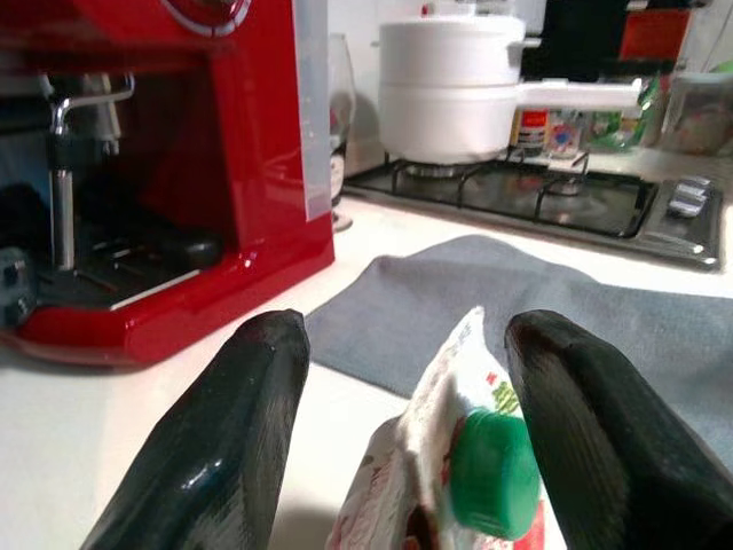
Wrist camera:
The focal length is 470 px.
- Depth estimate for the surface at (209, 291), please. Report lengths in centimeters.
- 32 centimeters.
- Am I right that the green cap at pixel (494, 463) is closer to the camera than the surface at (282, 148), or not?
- Yes.
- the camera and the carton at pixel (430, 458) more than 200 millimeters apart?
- No.
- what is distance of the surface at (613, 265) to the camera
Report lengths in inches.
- 16 inches.
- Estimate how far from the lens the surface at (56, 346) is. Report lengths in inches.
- 11 inches.
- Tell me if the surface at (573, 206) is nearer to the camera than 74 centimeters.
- Yes.
